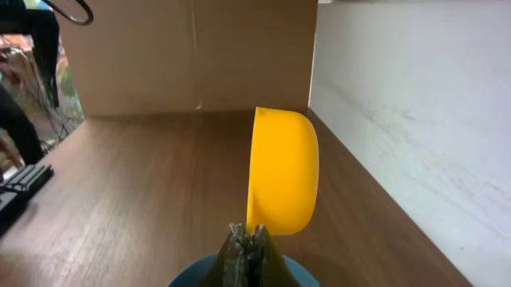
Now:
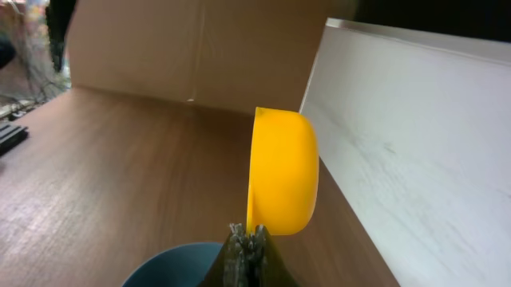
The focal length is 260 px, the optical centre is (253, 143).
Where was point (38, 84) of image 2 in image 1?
[59, 123]
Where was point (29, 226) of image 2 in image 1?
[67, 259]
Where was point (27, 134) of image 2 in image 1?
[52, 171]
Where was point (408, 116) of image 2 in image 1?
[421, 78]
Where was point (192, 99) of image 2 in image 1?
[199, 106]
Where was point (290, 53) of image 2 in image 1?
[287, 39]
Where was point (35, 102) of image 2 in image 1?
[59, 139]
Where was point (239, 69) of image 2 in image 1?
[239, 67]
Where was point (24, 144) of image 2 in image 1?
[51, 182]
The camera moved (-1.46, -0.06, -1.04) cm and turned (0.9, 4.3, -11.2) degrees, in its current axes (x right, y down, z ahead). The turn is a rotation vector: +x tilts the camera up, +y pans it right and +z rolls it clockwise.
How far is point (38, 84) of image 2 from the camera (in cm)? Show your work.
In image 1: (59, 123)
Lens distortion: small
Without the rotation = (59, 123) rotated by (-0.9, -4.3, 11.2) degrees = (35, 85)
Shift in x = 35 - 38 = -3 px, too small to triangulate
Depth ~ 209.6 cm
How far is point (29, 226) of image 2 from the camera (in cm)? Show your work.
In image 1: (67, 259)
Lens distortion: small
Without the rotation = (67, 259) rotated by (-0.9, -4.3, 11.2) degrees = (13, 228)
Shift in x = 13 - 29 = -16 px
Pixels from centre = 13 - 253 = -240 px
Depth = (focal length * move right - pixels from centre * move ahead) / shift = (260 * (-1.46) - (-240) * (-1.04)) / (-16) = (-379.6 - 249.6) / (-16) = -629.2 / (-16) = 39.3 cm
